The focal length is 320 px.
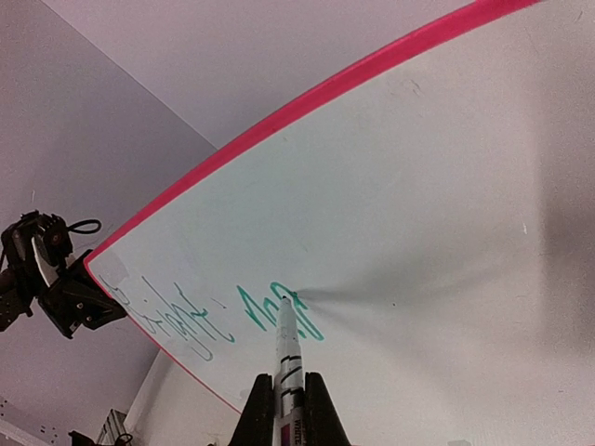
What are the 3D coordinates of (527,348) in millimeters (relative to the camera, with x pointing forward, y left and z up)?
(115, -112, -59)

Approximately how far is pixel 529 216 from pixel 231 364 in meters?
0.237

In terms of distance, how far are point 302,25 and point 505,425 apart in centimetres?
50.3

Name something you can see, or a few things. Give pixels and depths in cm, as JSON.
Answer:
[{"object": "white marker", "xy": [290, 348], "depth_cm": 10.8}, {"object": "board", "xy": [437, 214], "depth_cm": 9.8}]

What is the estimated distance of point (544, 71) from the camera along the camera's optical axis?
0.059m

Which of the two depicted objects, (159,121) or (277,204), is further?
(159,121)

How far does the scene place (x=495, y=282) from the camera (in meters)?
0.104

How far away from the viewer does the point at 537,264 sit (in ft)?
0.299

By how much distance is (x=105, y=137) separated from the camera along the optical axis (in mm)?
658

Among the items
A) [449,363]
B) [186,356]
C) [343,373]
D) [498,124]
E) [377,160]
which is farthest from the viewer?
[186,356]

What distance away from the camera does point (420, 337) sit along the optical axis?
13.7 cm

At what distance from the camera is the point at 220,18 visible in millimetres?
437

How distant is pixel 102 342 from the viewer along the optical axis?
643 mm

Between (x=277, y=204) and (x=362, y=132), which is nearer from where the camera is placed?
(x=362, y=132)

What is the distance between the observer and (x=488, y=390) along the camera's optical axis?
0.469 feet

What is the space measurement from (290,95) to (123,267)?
43.2 centimetres

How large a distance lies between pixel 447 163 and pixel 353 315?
0.280 feet

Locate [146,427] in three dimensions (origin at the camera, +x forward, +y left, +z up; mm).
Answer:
(560, 319, -450)
